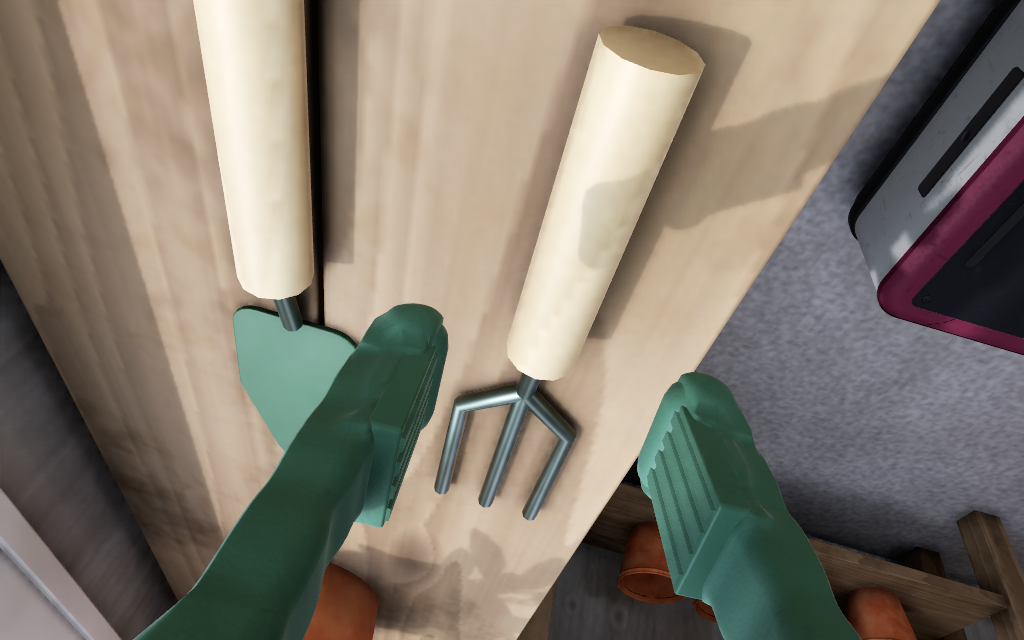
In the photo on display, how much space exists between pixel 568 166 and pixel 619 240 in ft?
0.085

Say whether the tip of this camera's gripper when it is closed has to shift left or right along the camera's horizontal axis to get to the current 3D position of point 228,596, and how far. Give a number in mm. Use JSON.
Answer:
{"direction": "left", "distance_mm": 38}

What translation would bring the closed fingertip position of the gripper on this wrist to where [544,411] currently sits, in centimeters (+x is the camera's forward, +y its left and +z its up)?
(11.7, -0.6, -2.0)

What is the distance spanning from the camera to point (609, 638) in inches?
47.00

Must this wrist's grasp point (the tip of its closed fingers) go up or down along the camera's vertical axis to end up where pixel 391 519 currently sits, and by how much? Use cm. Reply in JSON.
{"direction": "down", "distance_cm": 10.2}

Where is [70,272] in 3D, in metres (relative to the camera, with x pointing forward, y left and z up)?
(0.262, 0.192, 0.021)

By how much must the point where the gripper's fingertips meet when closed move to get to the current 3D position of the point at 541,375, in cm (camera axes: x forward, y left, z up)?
(7.3, -0.2, -0.1)

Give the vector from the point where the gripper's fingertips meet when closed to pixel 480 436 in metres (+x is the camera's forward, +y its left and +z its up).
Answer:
(0.150, 0.023, -0.037)

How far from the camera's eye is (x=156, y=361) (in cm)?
29.6

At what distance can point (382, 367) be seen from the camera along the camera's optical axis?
0.110 metres

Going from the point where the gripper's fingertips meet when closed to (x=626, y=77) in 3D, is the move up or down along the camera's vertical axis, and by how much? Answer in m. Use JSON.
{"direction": "up", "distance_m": 0.072}

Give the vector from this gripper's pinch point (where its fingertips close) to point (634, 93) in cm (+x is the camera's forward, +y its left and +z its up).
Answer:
(0.2, -2.0, 6.9)

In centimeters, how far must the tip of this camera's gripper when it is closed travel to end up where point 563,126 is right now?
8.3

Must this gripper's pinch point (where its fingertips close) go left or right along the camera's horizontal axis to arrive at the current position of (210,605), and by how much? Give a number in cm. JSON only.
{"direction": "left", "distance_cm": 3.9}

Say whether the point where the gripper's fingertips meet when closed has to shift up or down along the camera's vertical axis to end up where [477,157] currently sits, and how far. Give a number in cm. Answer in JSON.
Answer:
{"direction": "up", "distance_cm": 6.8}

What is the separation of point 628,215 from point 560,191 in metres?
0.019

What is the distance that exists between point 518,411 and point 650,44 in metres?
0.154

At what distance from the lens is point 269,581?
0.222ft

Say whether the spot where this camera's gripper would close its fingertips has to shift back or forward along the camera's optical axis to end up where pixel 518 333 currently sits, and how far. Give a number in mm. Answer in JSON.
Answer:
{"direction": "forward", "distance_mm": 69}

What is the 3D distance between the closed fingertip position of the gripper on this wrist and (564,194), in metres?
0.059
